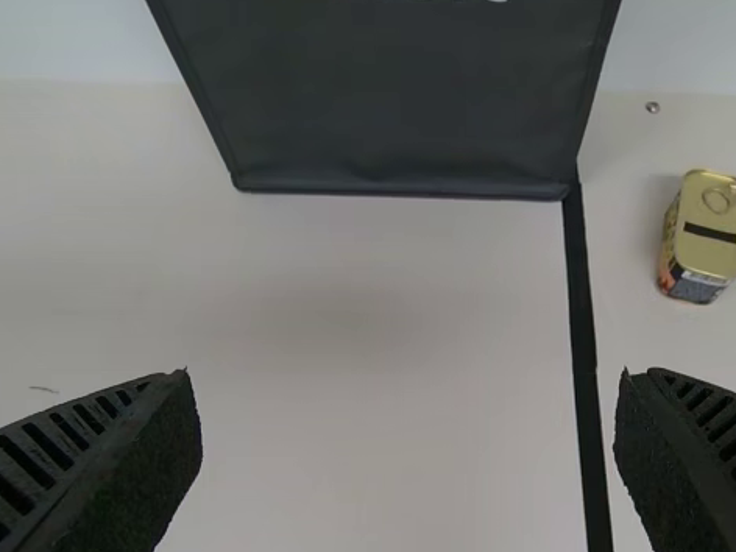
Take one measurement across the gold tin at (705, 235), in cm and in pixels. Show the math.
Real size ≈ 10.6 cm
Opposite edges: (697, 303), (714, 173)
Apparent size = √((714 − 697)² + (303 − 173)²) = 131 px
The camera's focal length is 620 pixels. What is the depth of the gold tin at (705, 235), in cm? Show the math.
Depth = focal length × real size / apparent size = 620 × 10.6 / 131 = 50.2 cm
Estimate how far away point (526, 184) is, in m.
0.53
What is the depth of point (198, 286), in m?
0.50
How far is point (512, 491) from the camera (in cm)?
43.5
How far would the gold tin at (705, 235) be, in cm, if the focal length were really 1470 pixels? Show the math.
Depth = focal length × real size / apparent size = 1470 × 10.6 / 131 = 118.9 cm
